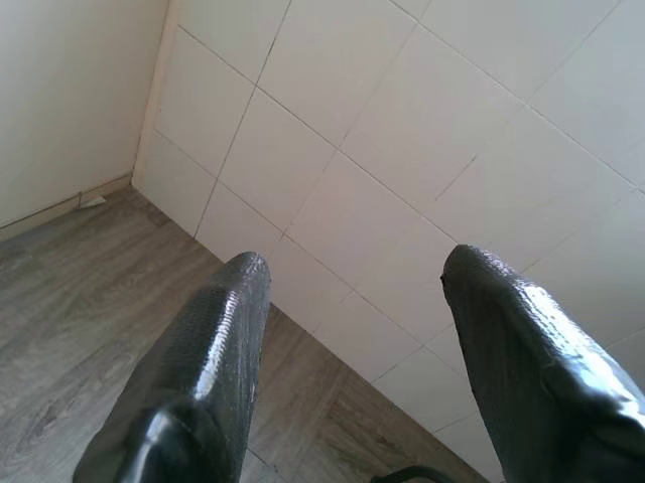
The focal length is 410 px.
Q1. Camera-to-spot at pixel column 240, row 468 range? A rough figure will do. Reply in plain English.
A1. In camera coordinates, the spot at pixel column 240, row 468 has a depth of 7 centimeters.

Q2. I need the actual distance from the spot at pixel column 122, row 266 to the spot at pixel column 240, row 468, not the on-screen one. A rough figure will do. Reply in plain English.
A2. A string stretched from the spot at pixel column 122, row 266 to the spot at pixel column 240, row 468 would measure 94 centimeters.

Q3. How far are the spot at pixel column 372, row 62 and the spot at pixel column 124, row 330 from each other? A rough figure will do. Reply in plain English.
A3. The Euclidean distance from the spot at pixel column 372, row 62 to the spot at pixel column 124, row 330 measures 70 centimeters.

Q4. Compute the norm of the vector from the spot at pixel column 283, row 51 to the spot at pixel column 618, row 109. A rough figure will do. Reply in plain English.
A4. The Euclidean distance from the spot at pixel column 283, row 51 to the spot at pixel column 618, row 109 measures 53 centimeters.

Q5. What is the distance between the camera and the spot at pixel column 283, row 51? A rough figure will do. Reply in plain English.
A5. The spot at pixel column 283, row 51 sits 72 centimeters from the camera.

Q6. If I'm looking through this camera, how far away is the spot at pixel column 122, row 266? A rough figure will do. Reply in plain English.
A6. The range from the camera to the spot at pixel column 122, row 266 is 90 centimeters.

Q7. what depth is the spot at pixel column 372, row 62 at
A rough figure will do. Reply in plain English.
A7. Seen from the camera, the spot at pixel column 372, row 62 lies at a depth of 66 centimeters.

